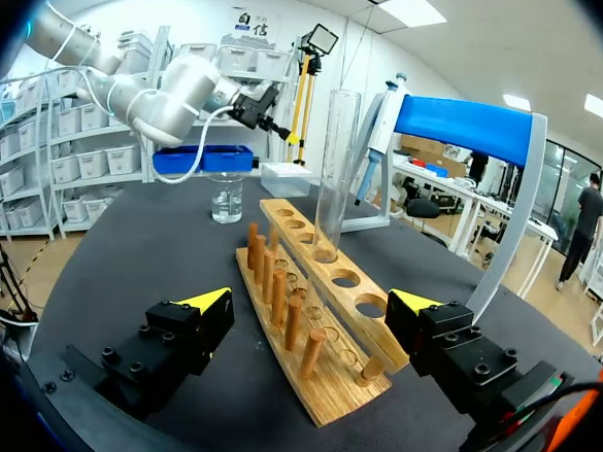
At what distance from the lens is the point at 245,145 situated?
2164 millimetres

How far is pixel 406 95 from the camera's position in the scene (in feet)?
0.888

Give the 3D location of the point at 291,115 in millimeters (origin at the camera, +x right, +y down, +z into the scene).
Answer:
(-99, -964, 1734)

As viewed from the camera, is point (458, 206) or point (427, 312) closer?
point (427, 312)

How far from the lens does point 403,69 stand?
2464 mm

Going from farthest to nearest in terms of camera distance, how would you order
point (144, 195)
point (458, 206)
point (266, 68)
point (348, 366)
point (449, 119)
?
1. point (458, 206)
2. point (266, 68)
3. point (144, 195)
4. point (449, 119)
5. point (348, 366)

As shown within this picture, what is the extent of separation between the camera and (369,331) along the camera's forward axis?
107mm

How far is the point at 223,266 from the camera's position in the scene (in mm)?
279

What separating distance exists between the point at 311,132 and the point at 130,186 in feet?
7.331

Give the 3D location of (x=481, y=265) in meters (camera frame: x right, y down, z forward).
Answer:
(1.959, 0.461, 1.744)

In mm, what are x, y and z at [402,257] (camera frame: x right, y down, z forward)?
(172, 56, 341)

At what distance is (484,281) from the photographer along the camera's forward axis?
160mm

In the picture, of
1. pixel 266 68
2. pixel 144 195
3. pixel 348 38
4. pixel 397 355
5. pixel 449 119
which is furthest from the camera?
pixel 348 38

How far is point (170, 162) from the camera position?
1415mm

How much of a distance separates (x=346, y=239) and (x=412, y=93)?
3.648 metres

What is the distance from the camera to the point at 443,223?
8.922 ft

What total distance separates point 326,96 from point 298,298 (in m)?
2.672

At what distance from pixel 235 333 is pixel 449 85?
200.99 inches

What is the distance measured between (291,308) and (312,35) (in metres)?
1.797

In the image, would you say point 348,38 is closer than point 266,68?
No

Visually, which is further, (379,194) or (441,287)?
(379,194)

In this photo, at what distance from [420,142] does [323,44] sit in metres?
2.219

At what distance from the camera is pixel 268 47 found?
1718mm
